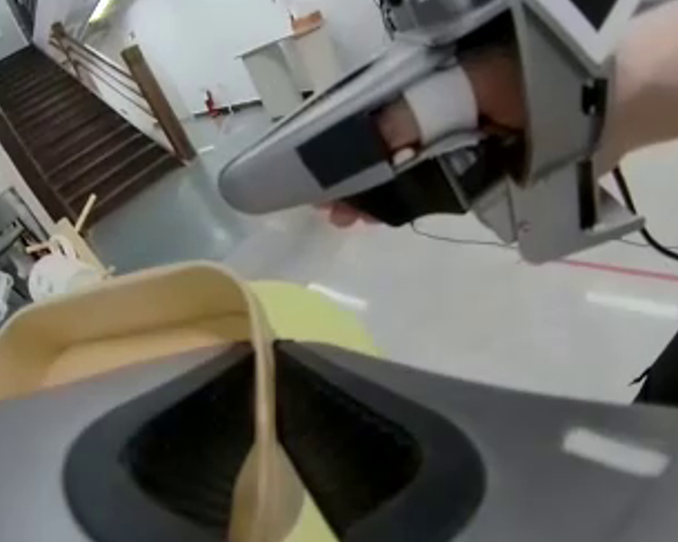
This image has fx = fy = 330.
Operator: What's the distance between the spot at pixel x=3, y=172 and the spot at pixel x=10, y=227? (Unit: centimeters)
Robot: 60.2cm
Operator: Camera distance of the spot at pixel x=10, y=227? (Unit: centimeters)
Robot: 182.1cm
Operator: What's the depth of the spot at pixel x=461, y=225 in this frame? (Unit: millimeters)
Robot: 1680mm
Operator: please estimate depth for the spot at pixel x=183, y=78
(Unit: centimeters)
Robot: 404.6cm
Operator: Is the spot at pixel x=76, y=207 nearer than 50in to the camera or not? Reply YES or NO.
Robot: NO
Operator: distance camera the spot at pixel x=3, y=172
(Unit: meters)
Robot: 1.879m
